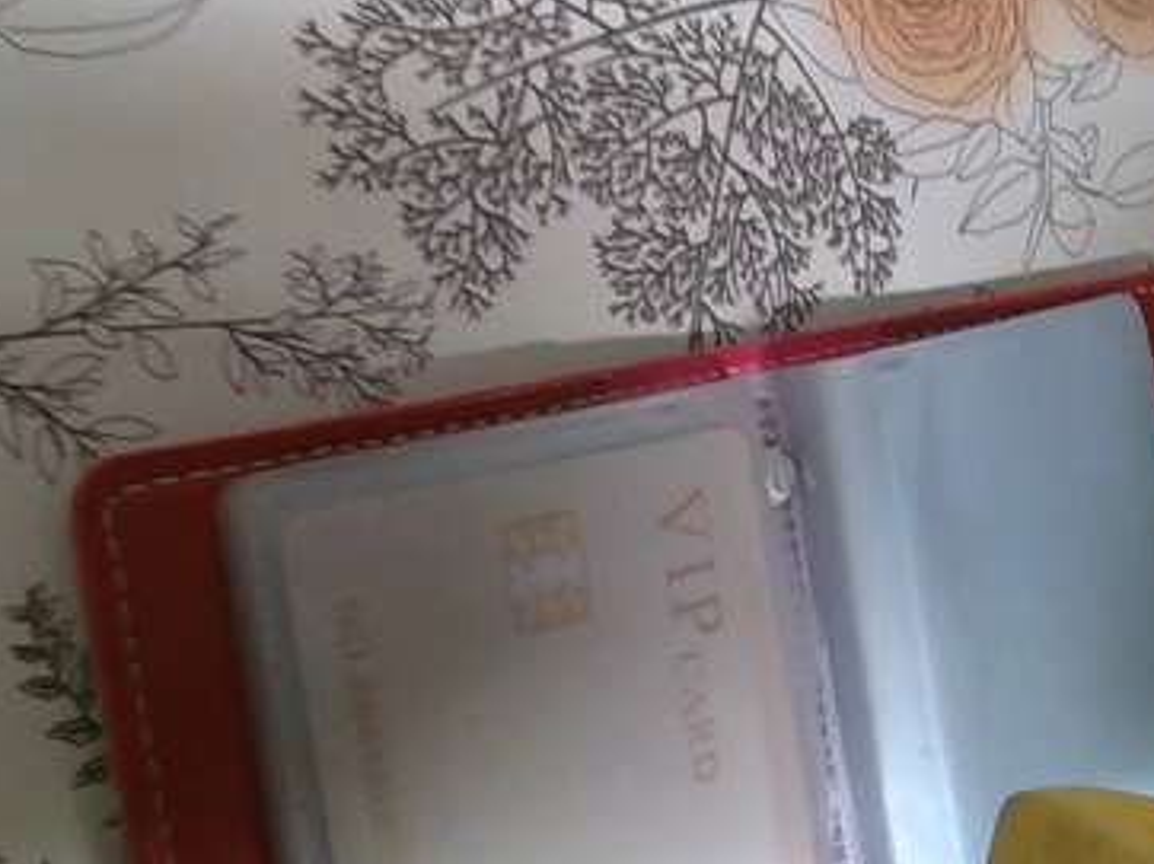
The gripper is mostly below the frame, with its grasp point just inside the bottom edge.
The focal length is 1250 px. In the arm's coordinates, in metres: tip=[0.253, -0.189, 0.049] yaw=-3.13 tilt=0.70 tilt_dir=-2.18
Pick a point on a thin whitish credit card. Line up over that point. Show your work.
Thin whitish credit card: at (556, 718)
Spot straight below the gripper: (347, 775)
Error right in the image ≈ 0.022 m
Error up in the image ≈ 0.004 m
Image right, in the arm's axes = (cos(yaw), sin(yaw)) = (cos(-3.13), sin(-3.13)) = (-1.000, -0.012)
Image up, in the arm's axes = (-sin(yaw), cos(yaw)) = (0.012, -1.000)
Move = error right × image right + error up × image up = 0.022 × (-1.000, -0.012) + 0.004 × (0.012, -1.000) = (-0.022, -0.004) m
New position = tip + move = (0.253, -0.189) + (-0.022, -0.004) = (0.231, -0.193) m
Length of the move = √((-0.022)² + (-0.004)²) = 0.022 m
Lined up before moving (within 0.02 m)? 0.022 ≥ 0.02, so no
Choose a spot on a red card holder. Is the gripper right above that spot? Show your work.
Red card holder: at (148, 508)
Spot straight below the gripper: (347, 775)
Error right in the image ≈ -0.019 m
Error up in the image ≈ 0.025 m
Image right, in the arm's axes = (cos(yaw), sin(yaw)) = (cos(-3.13), sin(-3.13)) = (-1.000, -0.012)
Image up, in the arm's axes = (-sin(yaw), cos(yaw)) = (0.012, -1.000)
Move = error right × image right + error up × image up = -0.019 × (-1.000, -0.012) + 0.025 × (0.012, -1.000) = (0.019, -0.025) m
New position = tip + move = (0.253, -0.189) + (0.019, -0.025) = (0.272, -0.214) m
Length of the move = √(0.019² + (-0.025)²) = 0.031 m
Lined up (within 0.02 m)? 0.031 ≥ 0.02, so no
